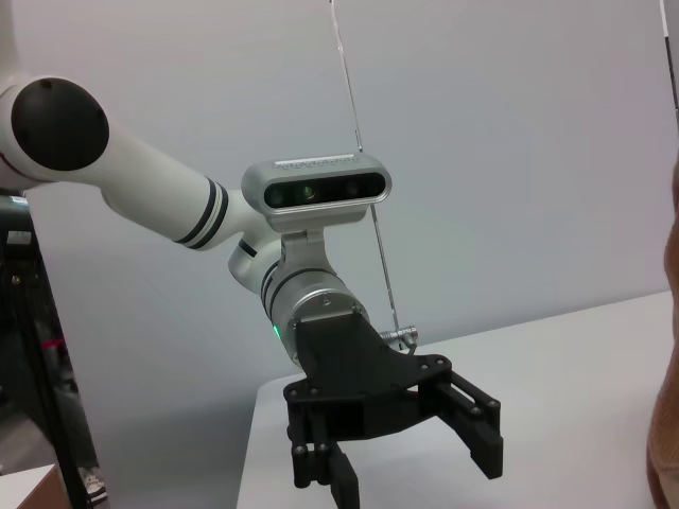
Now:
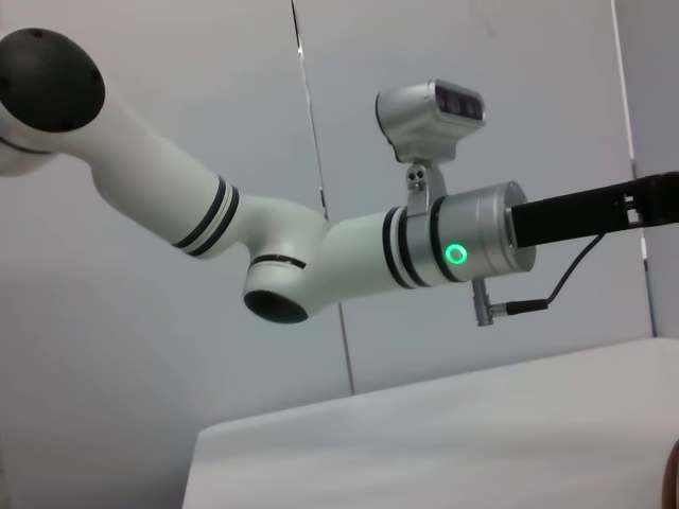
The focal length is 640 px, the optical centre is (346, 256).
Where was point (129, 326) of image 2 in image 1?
[190, 293]
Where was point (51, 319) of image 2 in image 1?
[119, 290]
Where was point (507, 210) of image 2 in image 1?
moved
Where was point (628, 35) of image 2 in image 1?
out of view
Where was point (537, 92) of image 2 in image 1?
[576, 43]
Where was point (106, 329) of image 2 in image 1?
[169, 297]
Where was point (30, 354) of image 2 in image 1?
[103, 322]
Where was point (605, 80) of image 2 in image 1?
[647, 25]
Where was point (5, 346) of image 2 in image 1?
[81, 315]
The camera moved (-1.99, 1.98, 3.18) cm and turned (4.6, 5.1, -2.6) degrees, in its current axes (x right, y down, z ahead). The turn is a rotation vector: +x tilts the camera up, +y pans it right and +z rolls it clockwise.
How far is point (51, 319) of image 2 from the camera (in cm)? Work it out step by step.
In image 1: (119, 290)
Lens distortion: small
With the camera's turn undone = (119, 290) rotated by (-4.6, -5.1, 2.6) degrees = (48, 332)
Disparity in y = 332 - 319 = 13 px
Pixels from centre = 332 - 256 = 76 px
Depth = (focal length * move down - pixels from centre * move ahead) / disparity = (640 * 1.98 - 76 * 3.18) / 13 = (1267.2 - 241.68) / 13 = 1025.52 / 13 = 78.9 cm
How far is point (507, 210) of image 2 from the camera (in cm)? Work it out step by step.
In image 1: it moved, so can't triangulate
Estimated depth ~ 43.0 cm
